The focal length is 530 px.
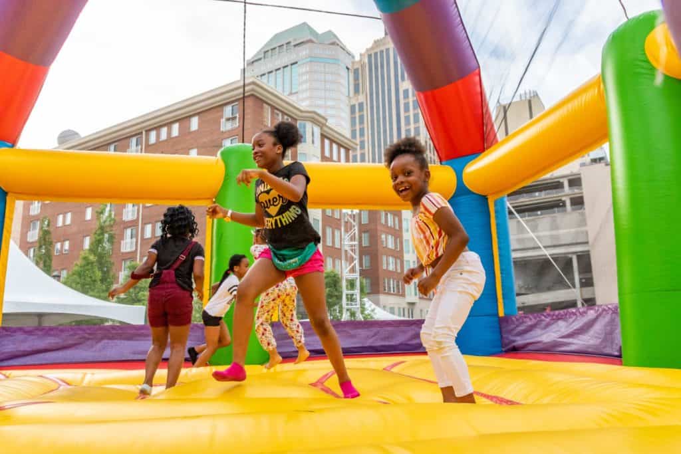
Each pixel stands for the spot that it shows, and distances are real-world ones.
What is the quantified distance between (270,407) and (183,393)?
799 millimetres

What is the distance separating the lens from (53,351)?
4.68 meters

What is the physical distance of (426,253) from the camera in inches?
88.0

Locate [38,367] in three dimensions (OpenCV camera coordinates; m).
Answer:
(-2.52, 1.17, 4.42)

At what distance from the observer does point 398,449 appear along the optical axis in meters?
1.05

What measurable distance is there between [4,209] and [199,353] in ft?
6.77

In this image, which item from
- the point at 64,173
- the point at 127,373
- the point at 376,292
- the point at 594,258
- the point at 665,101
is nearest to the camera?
the point at 665,101

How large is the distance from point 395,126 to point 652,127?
2503cm

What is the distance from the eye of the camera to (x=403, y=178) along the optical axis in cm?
226

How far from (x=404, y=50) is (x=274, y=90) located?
1817 cm

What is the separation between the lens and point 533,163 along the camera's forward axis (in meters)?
4.35

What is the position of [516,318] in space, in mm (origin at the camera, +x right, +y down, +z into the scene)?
(1593, 825, 4812)

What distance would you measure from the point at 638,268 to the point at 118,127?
2578 cm

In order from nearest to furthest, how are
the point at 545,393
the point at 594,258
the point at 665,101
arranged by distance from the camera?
the point at 545,393, the point at 665,101, the point at 594,258

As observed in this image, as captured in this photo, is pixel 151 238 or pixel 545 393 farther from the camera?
pixel 151 238

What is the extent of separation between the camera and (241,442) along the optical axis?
119 cm

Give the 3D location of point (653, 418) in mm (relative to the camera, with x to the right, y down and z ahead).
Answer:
(848, 519, 1440)

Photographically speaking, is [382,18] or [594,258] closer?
[382,18]

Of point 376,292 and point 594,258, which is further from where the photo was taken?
point 376,292

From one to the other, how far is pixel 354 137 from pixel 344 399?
95.2 ft

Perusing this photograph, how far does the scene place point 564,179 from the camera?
13.9 metres

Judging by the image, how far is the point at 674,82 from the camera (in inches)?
118

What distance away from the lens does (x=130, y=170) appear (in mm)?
4586
